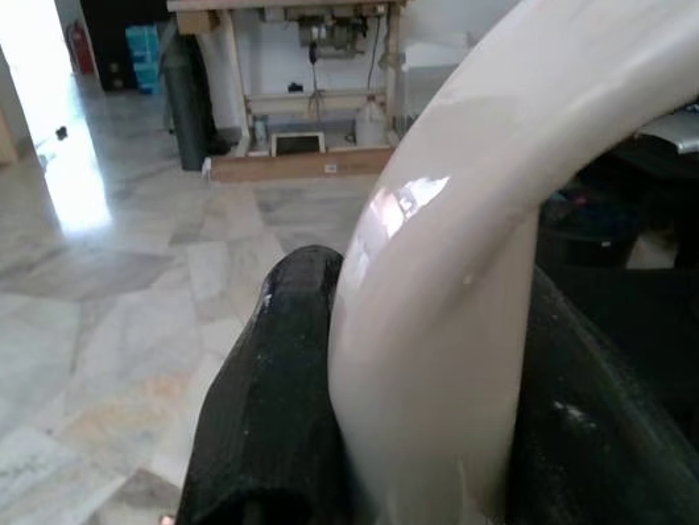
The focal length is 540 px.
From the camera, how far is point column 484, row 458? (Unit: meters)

0.061

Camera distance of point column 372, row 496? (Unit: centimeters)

6.1

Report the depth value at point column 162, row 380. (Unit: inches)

45.3

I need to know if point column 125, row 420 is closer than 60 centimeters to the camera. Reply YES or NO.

NO.

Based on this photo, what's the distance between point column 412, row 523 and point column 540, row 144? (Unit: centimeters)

4.7

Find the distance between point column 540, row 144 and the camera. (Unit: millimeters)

64

